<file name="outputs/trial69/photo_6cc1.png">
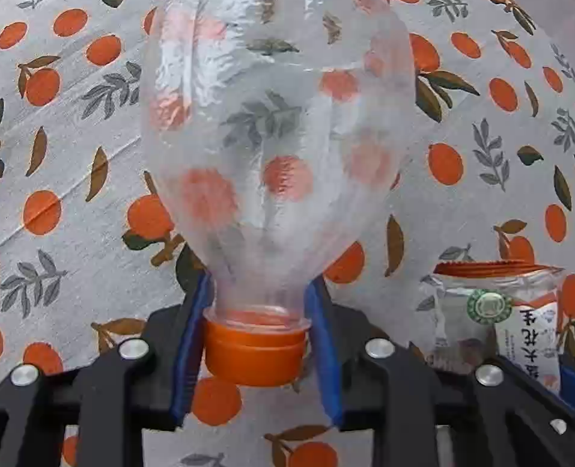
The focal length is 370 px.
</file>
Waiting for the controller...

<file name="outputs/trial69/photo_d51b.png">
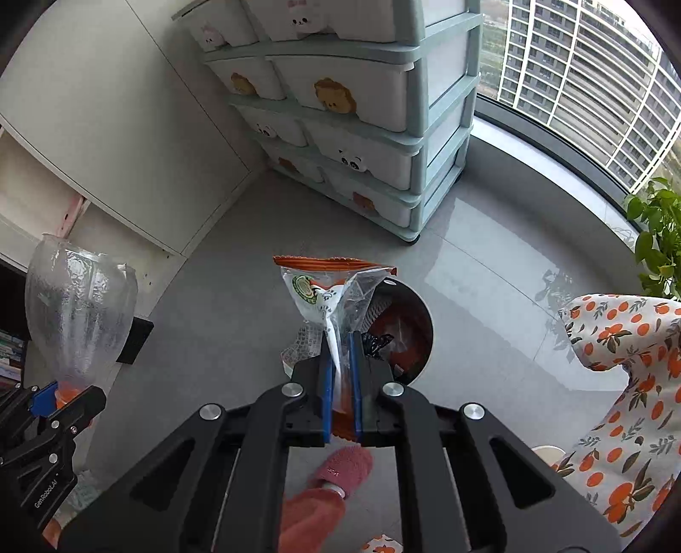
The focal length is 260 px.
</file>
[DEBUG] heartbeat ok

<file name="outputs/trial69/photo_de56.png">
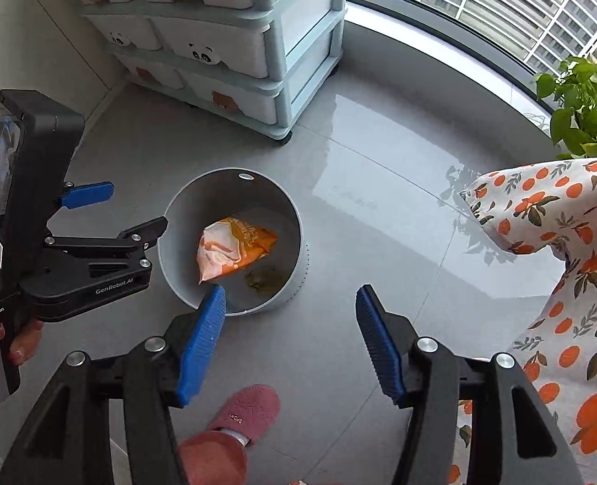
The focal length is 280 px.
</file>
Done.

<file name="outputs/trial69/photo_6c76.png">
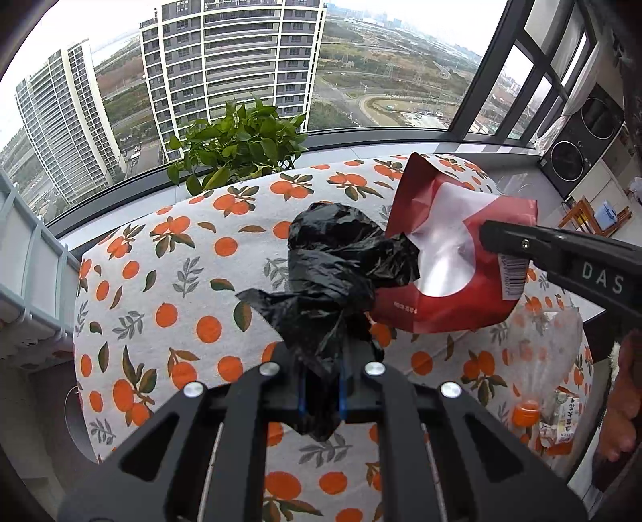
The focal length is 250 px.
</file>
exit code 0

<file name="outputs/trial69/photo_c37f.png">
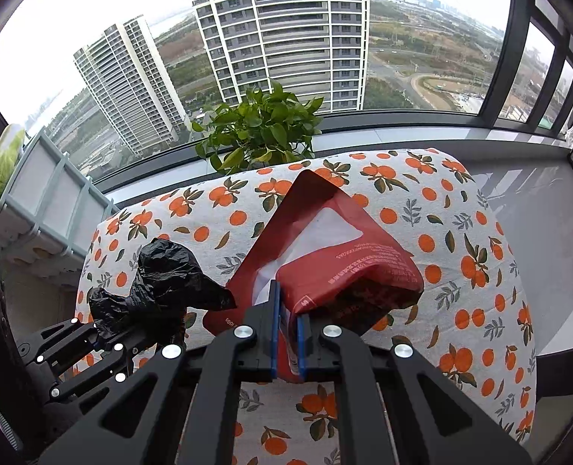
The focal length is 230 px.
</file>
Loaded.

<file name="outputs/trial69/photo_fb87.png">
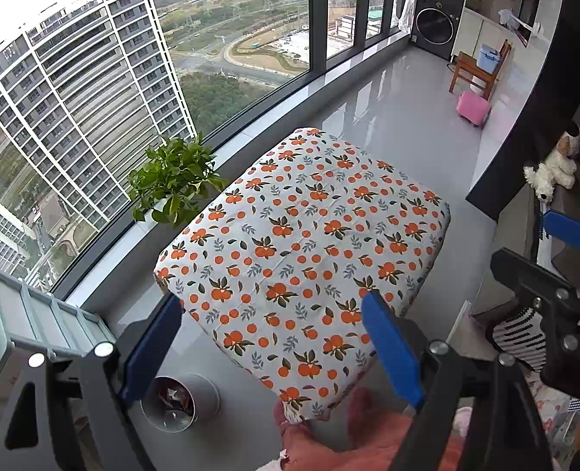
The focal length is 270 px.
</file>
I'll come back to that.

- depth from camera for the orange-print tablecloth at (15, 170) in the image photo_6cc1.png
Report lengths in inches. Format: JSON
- {"answer_in": 5.3}
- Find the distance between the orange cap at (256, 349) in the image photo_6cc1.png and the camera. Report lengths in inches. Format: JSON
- {"answer_in": 3.7}
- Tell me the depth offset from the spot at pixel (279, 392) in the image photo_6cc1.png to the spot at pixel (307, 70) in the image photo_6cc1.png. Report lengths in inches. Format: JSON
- {"answer_in": -2.0}
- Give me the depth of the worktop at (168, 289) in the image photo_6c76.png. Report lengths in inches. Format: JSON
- {"answer_in": 6.9}
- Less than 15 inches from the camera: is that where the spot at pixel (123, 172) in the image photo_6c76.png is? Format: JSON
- {"answer": false}
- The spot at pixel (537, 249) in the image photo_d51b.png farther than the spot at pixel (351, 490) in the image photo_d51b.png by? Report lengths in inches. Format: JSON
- {"answer_in": 6.0}
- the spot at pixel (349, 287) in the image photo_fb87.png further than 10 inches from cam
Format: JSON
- {"answer": true}
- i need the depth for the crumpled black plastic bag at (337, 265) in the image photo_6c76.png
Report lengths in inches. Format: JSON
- {"answer_in": 4.3}
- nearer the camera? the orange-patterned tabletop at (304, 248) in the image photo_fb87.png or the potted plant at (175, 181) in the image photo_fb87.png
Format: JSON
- {"answer": "orange-patterned tabletop"}
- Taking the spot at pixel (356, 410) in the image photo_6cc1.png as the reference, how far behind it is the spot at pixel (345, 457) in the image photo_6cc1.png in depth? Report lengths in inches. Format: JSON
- {"answer_in": 2.5}
